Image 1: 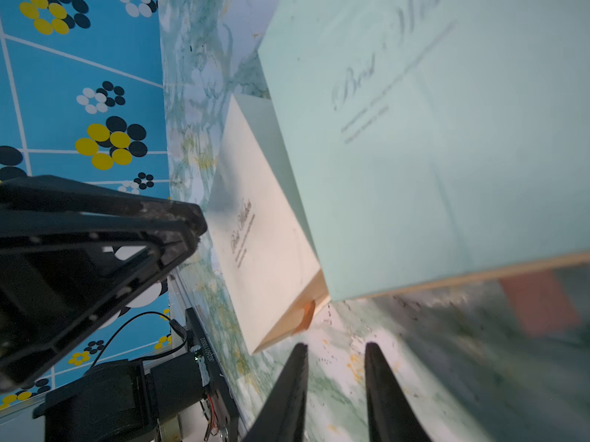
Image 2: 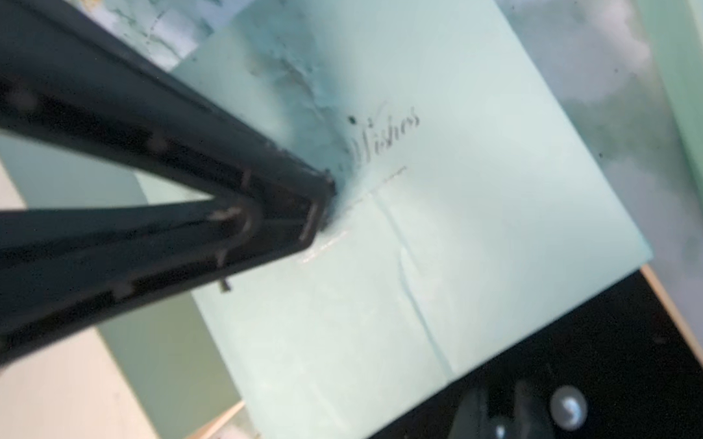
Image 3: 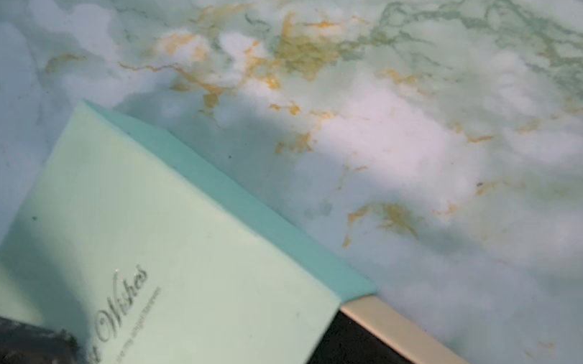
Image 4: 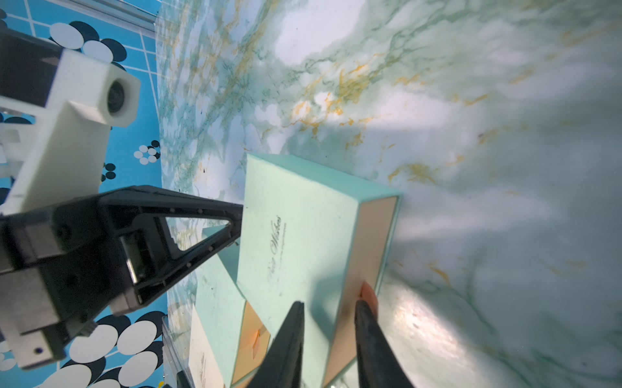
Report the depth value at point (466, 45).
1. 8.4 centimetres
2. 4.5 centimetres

1

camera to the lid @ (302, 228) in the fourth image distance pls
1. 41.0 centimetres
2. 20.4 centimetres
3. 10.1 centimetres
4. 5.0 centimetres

3

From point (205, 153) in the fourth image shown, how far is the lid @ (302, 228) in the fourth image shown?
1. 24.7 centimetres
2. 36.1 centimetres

1

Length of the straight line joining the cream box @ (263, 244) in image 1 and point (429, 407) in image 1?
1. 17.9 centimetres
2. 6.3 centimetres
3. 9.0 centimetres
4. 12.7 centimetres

3

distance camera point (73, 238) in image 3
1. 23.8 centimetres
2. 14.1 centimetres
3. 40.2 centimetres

2

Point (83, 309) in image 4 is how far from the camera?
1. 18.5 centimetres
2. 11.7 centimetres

2

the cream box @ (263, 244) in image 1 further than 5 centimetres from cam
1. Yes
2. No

1

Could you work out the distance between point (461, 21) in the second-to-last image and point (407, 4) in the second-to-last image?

1.7 centimetres.

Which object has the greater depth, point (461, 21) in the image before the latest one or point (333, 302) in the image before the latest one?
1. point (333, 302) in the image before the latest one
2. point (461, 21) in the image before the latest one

2

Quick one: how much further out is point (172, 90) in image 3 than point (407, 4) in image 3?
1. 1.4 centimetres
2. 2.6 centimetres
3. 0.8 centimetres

2

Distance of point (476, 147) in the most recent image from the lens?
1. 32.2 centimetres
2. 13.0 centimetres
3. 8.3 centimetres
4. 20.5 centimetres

3

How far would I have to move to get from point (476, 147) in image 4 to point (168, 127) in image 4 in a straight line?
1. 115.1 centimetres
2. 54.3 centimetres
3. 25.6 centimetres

2

